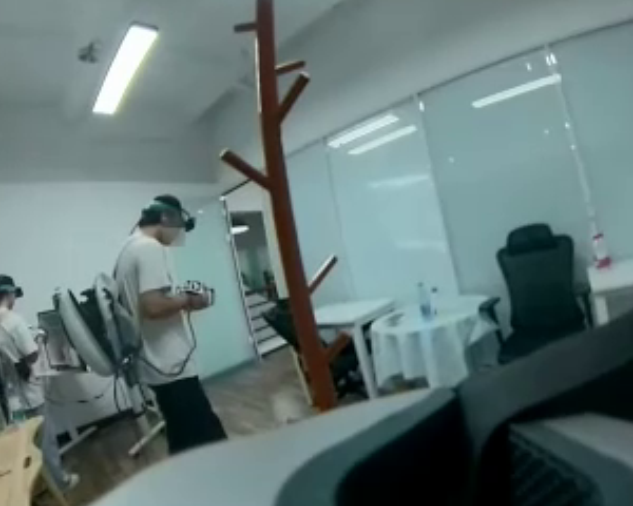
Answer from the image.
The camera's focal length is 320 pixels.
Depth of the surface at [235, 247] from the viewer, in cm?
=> Its depth is about 485.8 centimeters.
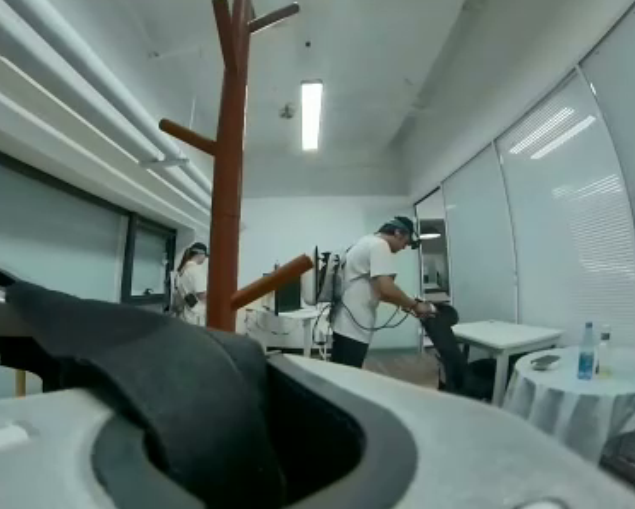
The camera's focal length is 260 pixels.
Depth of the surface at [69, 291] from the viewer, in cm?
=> Its depth is about 143.1 centimeters.
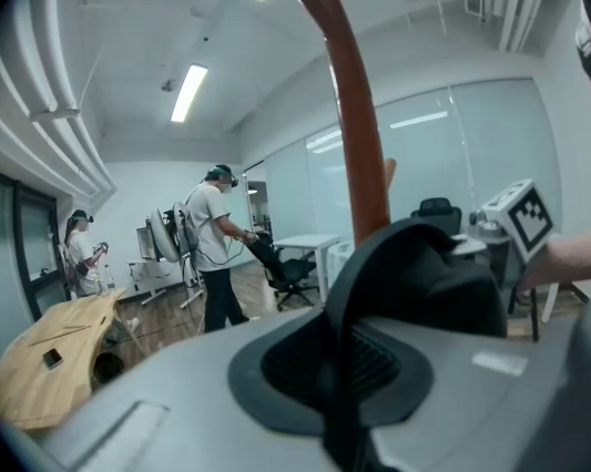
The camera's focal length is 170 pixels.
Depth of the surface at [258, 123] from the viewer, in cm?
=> Its depth is about 335.3 centimeters.
